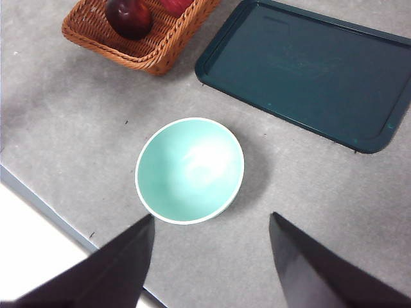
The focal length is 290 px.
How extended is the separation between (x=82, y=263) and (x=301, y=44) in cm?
39.5

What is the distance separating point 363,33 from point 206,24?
224 millimetres

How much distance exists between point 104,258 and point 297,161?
0.288 m

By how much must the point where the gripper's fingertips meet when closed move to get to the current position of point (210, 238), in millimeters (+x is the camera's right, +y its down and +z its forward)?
(-1, 68, 207)

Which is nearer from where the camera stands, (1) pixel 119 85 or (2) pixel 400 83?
(2) pixel 400 83

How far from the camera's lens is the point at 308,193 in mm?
324

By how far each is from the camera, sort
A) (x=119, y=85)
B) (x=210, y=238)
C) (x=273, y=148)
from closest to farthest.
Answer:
(x=210, y=238)
(x=273, y=148)
(x=119, y=85)

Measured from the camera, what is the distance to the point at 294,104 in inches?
14.34

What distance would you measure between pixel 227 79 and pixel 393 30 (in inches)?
8.75

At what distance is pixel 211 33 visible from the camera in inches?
17.52

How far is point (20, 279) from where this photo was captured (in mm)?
359

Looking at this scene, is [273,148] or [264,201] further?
[273,148]

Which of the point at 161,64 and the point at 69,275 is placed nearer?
the point at 69,275

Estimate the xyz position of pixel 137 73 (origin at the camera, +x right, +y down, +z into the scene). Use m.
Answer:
(-0.114, -0.123, 0.449)

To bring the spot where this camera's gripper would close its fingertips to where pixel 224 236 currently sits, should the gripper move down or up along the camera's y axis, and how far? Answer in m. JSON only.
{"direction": "down", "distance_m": 0.065}

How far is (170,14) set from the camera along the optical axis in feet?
1.497

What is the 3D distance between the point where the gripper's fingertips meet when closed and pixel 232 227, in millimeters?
215

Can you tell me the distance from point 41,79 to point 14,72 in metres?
0.069

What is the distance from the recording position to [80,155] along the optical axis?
41.4 centimetres

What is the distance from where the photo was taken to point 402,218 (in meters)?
0.294

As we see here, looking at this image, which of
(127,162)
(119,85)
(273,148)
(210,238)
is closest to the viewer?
(210,238)

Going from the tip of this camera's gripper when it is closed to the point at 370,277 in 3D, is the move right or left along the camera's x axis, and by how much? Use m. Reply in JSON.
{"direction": "right", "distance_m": 0.040}

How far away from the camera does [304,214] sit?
316mm

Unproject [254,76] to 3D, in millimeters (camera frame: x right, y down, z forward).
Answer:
(59, -104, 395)

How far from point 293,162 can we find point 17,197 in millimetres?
381

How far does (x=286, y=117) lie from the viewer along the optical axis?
35.8 cm

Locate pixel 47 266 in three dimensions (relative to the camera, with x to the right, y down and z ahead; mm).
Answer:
(-200, 139, 358)
